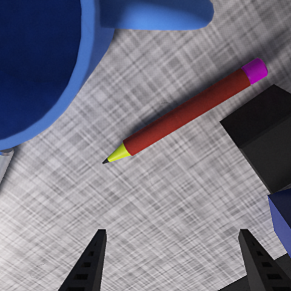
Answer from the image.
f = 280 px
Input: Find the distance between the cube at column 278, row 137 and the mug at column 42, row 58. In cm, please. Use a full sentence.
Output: The cube at column 278, row 137 and the mug at column 42, row 58 are 12.3 cm apart.
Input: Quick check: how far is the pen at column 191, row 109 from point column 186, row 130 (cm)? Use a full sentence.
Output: distance from the pen at column 191, row 109 to point column 186, row 130 is roughly 2.0 cm
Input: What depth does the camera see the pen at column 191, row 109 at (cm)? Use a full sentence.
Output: Along the camera's viewing axis, the pen at column 191, row 109 is 14.9 cm out.
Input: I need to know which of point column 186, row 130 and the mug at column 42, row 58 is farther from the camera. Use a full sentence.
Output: In this photo, of point column 186, row 130 and the mug at column 42, row 58, the more distant one is point column 186, row 130.
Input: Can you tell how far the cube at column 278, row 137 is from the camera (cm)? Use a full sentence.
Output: Looking through the camera, the cube at column 278, row 137 is about 13.0 cm away.
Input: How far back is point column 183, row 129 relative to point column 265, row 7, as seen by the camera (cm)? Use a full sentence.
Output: The depth gap between point column 265, row 7 and the farther point column 183, row 129 is 2.9 cm.
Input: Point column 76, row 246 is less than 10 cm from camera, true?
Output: no
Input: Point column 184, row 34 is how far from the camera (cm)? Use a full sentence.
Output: From where the picture was taken, point column 184, row 34 is about 14.2 cm away.
